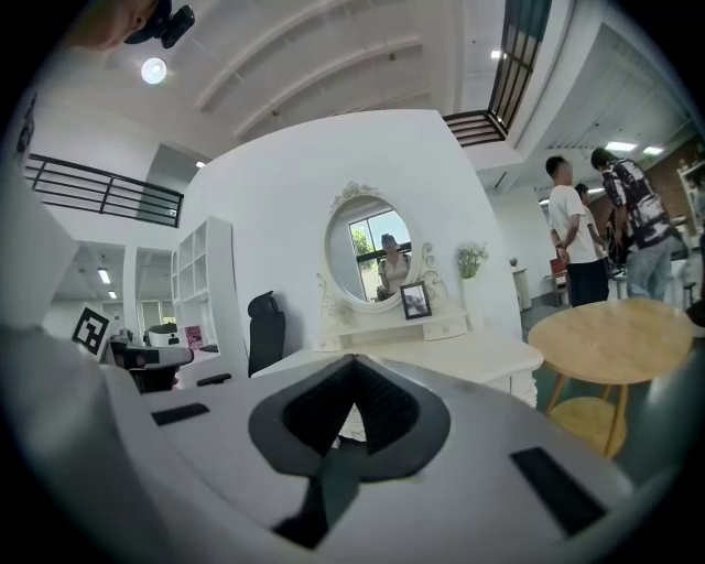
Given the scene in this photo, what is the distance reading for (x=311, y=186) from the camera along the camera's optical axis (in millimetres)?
1044

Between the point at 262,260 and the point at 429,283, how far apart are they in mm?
1160

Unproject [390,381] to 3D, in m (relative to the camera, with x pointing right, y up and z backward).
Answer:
(0.017, -0.050, -0.073)

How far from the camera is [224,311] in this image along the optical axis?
1172mm

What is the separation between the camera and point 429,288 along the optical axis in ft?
2.376

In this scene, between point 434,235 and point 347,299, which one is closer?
point 434,235

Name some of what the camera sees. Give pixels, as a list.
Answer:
- table (453, 355)

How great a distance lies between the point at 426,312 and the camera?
683 millimetres

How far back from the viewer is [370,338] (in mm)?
781

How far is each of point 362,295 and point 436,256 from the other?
1.400 feet

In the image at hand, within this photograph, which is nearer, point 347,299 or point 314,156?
point 347,299

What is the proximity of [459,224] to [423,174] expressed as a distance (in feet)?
1.103

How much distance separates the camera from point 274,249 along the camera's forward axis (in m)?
1.144

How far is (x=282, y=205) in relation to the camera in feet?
3.733

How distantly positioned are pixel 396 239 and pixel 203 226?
1826mm

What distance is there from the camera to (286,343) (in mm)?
1061

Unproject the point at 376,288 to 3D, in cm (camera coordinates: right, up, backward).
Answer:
(11.3, -5.3, -87.3)
